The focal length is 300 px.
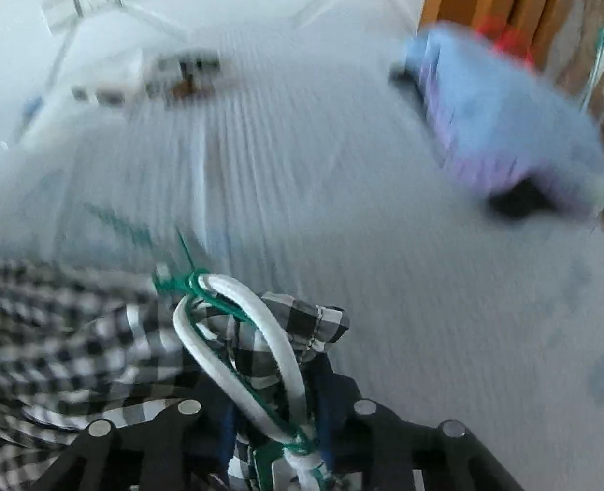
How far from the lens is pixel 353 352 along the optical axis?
0.587ft

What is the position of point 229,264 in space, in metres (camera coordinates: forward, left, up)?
(0.208, 0.051, -0.013)

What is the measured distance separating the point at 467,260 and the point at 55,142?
509 millimetres

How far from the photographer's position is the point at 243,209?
23.5cm

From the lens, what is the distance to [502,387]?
6.49 inches

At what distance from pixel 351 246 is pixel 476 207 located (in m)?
0.14

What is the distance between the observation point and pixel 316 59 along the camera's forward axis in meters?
0.40

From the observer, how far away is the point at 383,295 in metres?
0.20

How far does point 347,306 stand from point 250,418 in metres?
0.12

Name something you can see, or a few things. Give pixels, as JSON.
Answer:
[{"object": "green tag string", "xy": [188, 281]}]

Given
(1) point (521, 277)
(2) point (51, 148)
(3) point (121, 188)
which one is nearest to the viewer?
(1) point (521, 277)

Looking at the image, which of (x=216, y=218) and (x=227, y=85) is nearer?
(x=216, y=218)

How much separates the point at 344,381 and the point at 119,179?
0.917ft

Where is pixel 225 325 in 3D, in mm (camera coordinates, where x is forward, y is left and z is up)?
(104, 28, -29)

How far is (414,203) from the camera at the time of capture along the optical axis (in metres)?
0.25

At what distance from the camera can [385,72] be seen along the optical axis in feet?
1.28

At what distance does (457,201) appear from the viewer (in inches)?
9.99

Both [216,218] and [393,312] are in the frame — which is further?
[216,218]
